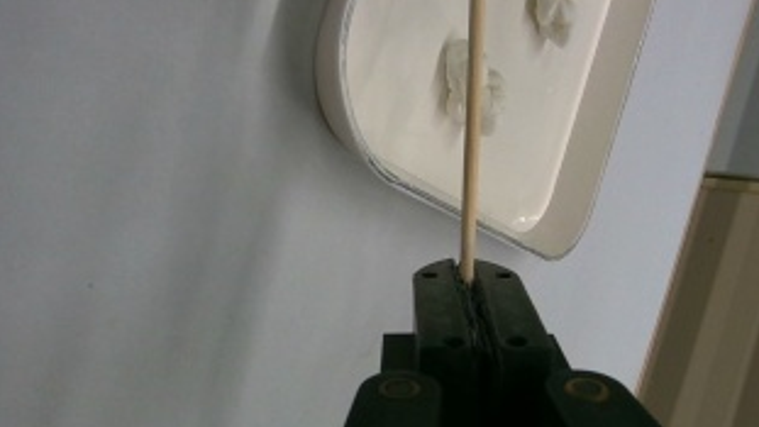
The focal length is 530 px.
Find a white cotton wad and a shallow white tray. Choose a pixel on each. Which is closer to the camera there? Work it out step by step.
White cotton wad: pixel (547, 3), depth: about 18.3 cm
Shallow white tray: pixel (394, 18), depth: about 14.4 cm
Comparison: 14.4 < 18.3
Closer: shallow white tray
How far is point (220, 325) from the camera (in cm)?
12.7
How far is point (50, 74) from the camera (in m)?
0.09
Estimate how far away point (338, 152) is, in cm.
14.2
